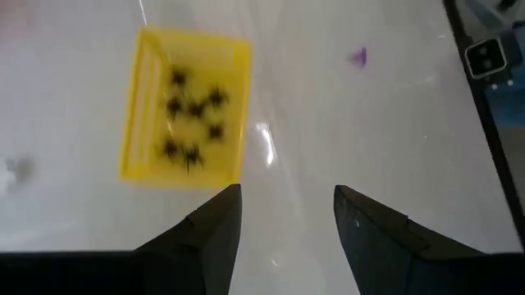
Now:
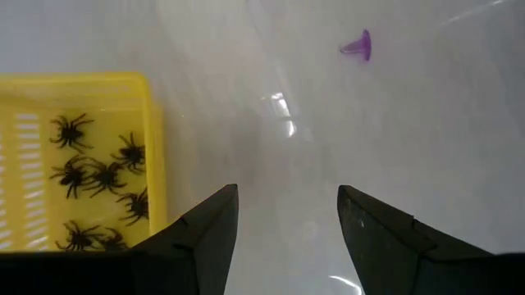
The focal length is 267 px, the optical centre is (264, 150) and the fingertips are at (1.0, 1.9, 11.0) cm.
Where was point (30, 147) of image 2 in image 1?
[155, 81]
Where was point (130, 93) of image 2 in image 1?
[230, 57]
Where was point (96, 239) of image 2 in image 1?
[182, 150]
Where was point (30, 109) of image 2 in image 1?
[159, 57]
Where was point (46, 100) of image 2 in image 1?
[168, 53]
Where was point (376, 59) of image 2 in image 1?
[368, 68]
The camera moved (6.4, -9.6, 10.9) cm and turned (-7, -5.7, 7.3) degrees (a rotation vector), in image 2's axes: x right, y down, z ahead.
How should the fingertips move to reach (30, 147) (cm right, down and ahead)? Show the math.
Match in image 1: (155, 81)
Lens distortion: small
With the camera's turn undone = (155, 81) rotated by (7, 5.7, -7.3) degrees = (172, 61)
Disparity in x = 172 − 30 = 142 px
Pixels from centre = 172 − 264 = -92 px
Depth = (focal length × move right − pixels from centre × move ahead) ÷ disparity = (267 × 6.4 − (-92) × 10.9) ÷ 142 = (1708.8 − (-1002.8)) ÷ 142 = 2711.6 ÷ 142 = 19.1 cm
Right of the camera ≈ -17.0 cm
Down from the camera ≈ -0.2 cm
From the fingertips = (right, down, depth) − fingertips = (-17.0, -0.2, 19.1) − (1.0, 1.9, 11.0) = (-18.0, -2.1, 8.1) cm
Between the fingers? no
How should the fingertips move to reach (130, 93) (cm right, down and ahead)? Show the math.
Match in image 1: (230, 57)
Lens distortion: small
With the camera's turn undone = (230, 57) rotated by (7, 5.7, -7.3) degrees = (242, 24)
Disparity in x = 242 − 130 = 112 px
Pixels from centre = 242 − 264 = -22 px
Depth = (focal length × move right − pixels from centre × move ahead) ÷ disparity = (267 × 6.4 − (-22) × 10.9) ÷ 112 = (1708.8 − (-239.8)) ÷ 112 = 1948.6 ÷ 112 = 17.4 cm
Right of the camera = (x − centre x) × depth ÷ focal length = (130 − 264) × 17.4 ÷ 267 = -8.7 cm
Down from the camera = (y − centre y) × depth ÷ focal length = (93 − 150) × 17.4 ÷ 267 = -3.7 cm
From the fingertips = (right, down, depth) − fingertips = (-8.7, -3.7, 17.4) − (1.0, 1.9, 11.0) = (-9.7, -5.6, 6.4) cm
Between the fingers? no
